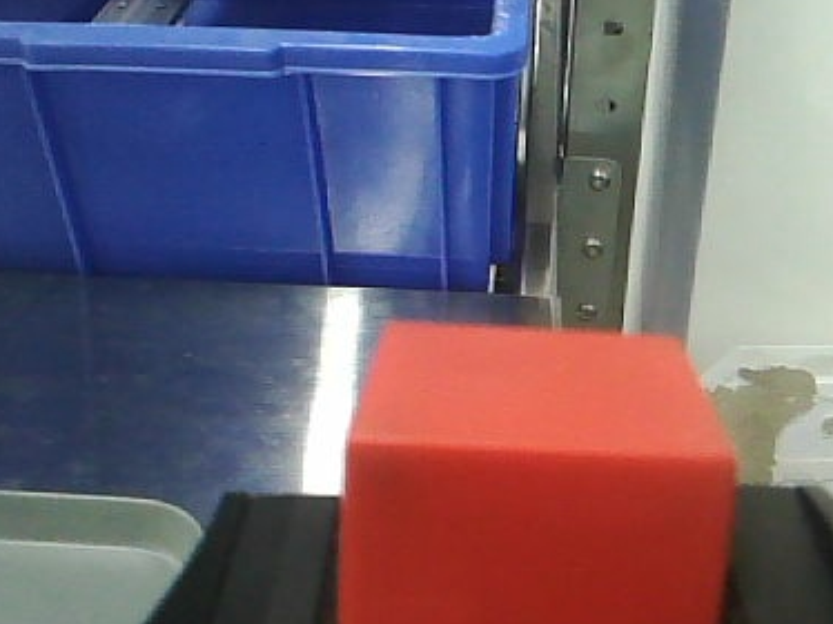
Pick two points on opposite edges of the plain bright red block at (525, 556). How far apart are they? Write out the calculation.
Real size ≈ 3.3 cm
Opposite edges: (342, 547), (725, 566)
Size in the image = √((725 - 342)² + (566 - 547)²) = 383 px
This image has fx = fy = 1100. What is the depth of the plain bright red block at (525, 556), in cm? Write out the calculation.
Depth = focal length × real size / size in the image = 1100 × 3.3 / 383 = 9.5 cm
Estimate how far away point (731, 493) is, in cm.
9.4
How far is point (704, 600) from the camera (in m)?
0.096
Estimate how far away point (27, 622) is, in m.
0.373
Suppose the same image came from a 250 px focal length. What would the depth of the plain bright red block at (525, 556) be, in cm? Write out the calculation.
Depth = focal length × real size / size in the image = 250 × 3.3 / 383 = 2.2 cm
